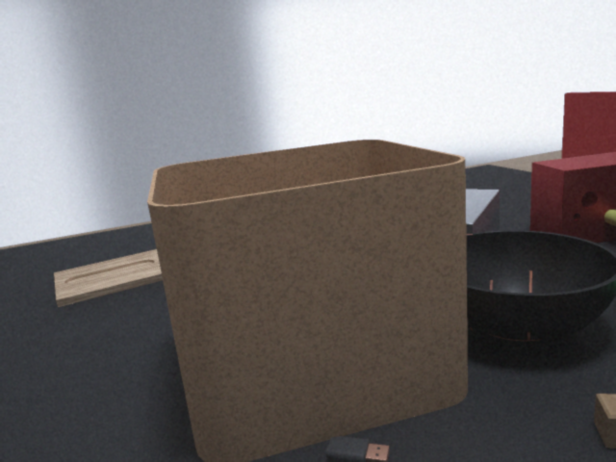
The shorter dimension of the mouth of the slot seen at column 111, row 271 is 0.030 metres.
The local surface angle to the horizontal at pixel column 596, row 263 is 76 degrees.
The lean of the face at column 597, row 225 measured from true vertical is 0 degrees.
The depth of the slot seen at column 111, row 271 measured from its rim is 0.004 metres.
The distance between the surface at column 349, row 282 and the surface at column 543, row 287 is 0.250 metres.
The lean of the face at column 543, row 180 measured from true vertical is 0 degrees.
